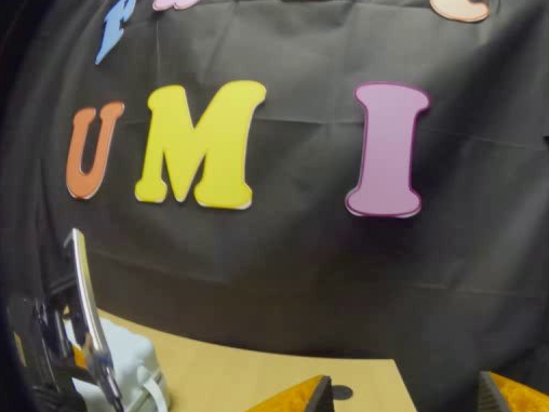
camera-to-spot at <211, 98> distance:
85.3 cm
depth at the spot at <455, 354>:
74.2 cm
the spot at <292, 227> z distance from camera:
79.3 cm
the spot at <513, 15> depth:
71.4 cm
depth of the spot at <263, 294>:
82.0 cm
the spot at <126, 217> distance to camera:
86.3 cm
